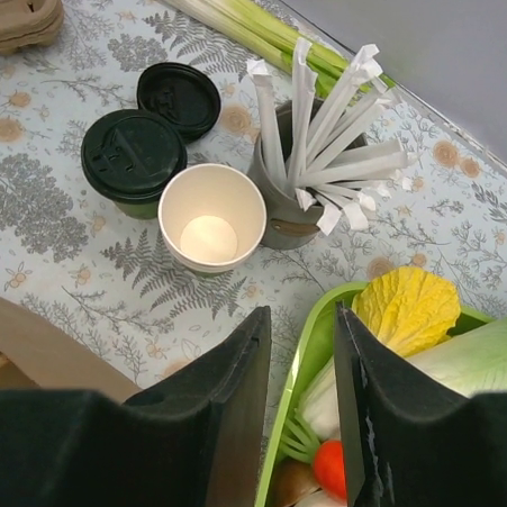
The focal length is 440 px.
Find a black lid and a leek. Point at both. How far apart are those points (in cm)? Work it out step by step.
Black lid: pixel (177, 91), depth: about 50.9 cm
Leek: pixel (217, 6), depth: about 54.1 cm
Offset in the image plane: about 12.5 cm
Depth offset = 54.1 - 50.9 = 3.2 cm
Total distance = sqrt(offset in the image plane^2 + depth offset^2) = sqrt(12.5^2 + 3.2^2) = 12.9 cm
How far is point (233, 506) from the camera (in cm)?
8.1
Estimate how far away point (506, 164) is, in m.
0.643
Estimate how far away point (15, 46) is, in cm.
45.5
